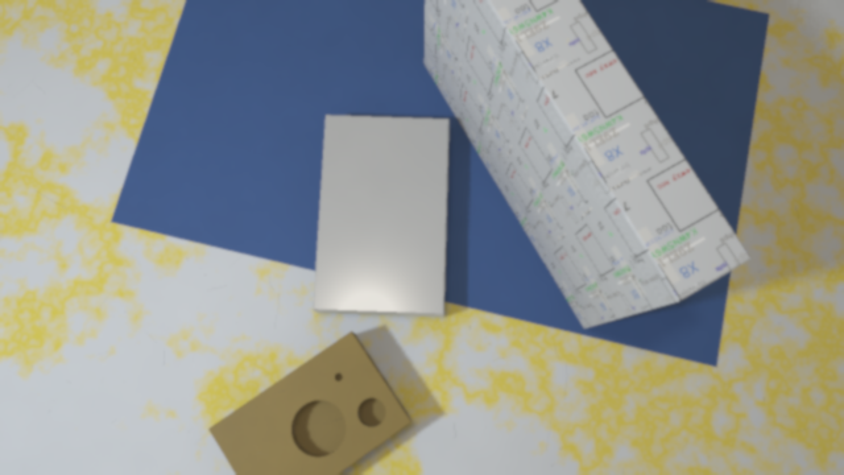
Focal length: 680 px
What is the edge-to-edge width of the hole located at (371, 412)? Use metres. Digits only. 0.018
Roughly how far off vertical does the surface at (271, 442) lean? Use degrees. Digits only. 90
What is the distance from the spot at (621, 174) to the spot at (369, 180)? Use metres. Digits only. 0.200
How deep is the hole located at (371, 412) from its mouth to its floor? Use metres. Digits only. 0.012
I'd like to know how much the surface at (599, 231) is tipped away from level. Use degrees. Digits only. 90
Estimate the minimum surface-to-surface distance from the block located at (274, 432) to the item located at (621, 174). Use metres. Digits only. 0.130
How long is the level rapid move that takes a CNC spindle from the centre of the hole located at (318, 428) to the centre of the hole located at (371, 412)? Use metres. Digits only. 0.034
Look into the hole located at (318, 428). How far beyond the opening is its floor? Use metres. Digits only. 0.013
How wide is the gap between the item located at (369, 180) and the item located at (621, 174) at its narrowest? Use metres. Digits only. 0.010
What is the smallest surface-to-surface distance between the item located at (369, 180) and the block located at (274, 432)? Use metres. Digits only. 0.013
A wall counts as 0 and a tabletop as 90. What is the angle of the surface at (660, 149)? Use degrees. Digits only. 90
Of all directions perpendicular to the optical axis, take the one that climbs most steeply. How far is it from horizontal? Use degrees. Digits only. 12
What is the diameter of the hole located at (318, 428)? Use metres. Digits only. 0.034
